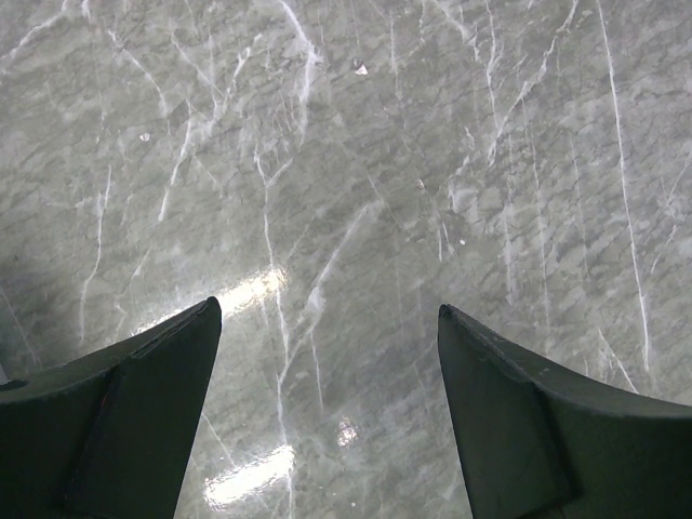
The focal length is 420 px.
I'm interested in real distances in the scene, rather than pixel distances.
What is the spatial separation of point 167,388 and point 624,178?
1.227ft

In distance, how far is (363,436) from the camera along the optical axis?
306 mm

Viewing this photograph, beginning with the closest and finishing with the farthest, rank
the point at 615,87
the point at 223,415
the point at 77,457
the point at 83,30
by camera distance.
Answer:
the point at 77,457 < the point at 223,415 < the point at 83,30 < the point at 615,87

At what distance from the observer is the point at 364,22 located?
1.127ft

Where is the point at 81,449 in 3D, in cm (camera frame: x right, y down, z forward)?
(-4.6, 3.2, 7.2)

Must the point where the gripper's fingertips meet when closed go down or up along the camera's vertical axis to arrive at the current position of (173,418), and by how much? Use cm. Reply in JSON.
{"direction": "down", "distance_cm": 2.4}

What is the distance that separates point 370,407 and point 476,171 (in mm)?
199

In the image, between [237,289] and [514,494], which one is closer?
[514,494]

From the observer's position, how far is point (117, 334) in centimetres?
30.4

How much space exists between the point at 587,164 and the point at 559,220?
0.05m

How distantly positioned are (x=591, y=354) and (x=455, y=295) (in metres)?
0.12

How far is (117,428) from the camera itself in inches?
3.31

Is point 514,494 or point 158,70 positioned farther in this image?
point 158,70

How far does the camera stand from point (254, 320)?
0.31m

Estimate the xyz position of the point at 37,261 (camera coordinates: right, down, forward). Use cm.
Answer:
(-22.5, -0.1, 30.7)

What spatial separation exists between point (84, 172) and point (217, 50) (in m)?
0.14

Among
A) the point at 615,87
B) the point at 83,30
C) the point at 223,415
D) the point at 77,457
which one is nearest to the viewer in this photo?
the point at 77,457

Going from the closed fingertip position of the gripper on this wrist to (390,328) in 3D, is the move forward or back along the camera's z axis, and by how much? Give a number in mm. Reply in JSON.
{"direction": "forward", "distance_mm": 167}

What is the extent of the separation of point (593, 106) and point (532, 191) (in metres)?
0.09

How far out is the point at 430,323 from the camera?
319 millimetres

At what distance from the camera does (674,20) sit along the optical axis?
361mm

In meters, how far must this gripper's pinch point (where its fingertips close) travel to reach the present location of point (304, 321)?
0.17

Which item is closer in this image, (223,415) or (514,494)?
(514,494)

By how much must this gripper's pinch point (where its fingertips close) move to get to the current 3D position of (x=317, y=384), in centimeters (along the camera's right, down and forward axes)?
(-1.4, 7.1, 15.9)

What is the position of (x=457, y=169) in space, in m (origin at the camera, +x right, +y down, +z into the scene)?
(0.090, -0.073, 0.334)

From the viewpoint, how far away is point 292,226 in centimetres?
32.1

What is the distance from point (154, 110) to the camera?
324 mm
